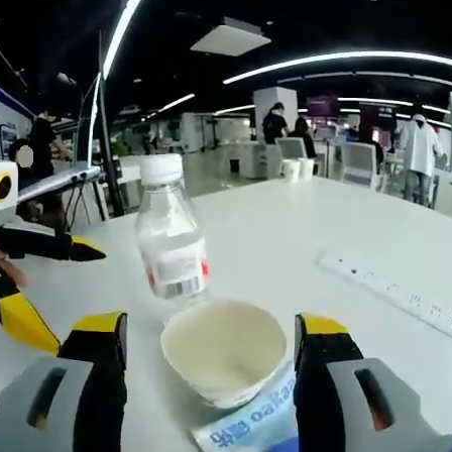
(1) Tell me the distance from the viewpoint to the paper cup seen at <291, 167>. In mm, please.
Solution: 768
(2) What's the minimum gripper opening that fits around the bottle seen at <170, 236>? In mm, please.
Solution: 48
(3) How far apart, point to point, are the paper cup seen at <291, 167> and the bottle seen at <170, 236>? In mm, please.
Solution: 741
